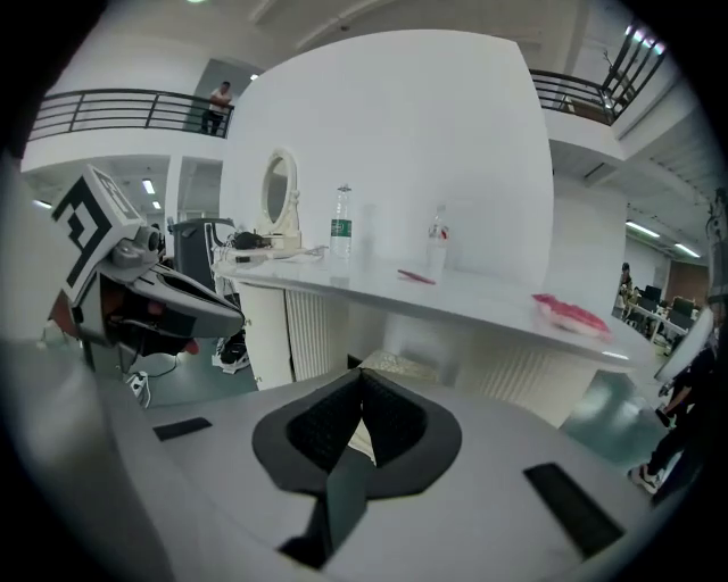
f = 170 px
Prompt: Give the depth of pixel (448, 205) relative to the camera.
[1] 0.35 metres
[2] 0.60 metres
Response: 2

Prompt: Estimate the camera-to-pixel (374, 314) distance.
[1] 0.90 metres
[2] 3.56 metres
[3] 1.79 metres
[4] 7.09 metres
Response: 1

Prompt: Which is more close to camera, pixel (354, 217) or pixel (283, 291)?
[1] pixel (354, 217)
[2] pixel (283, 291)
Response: 2

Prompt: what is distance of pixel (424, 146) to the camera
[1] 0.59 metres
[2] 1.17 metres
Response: 1

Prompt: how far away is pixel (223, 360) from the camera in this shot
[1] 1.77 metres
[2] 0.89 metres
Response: 2

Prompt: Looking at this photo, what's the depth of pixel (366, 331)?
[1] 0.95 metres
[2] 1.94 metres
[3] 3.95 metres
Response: 1

